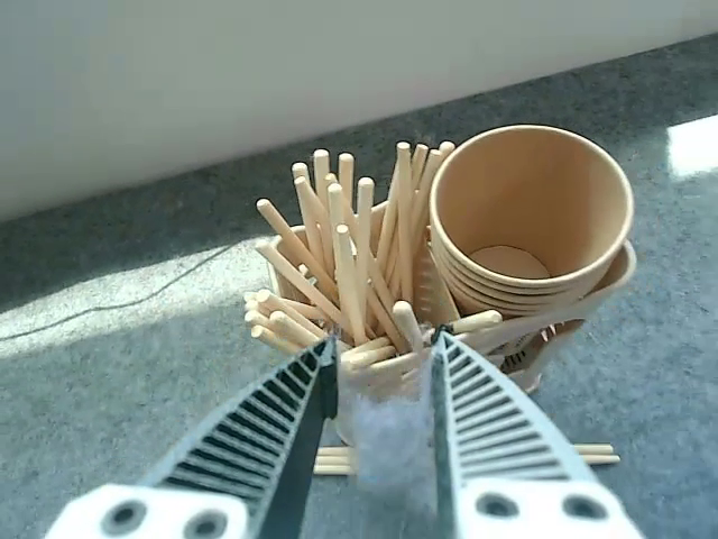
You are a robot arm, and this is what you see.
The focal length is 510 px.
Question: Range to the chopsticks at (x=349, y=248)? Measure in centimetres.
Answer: roughly 19.2 cm

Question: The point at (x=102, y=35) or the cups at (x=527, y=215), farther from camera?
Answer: the point at (x=102, y=35)

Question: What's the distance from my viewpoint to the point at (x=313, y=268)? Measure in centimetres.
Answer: roughly 23.2 cm

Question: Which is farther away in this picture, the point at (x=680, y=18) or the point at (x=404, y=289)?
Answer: the point at (x=680, y=18)

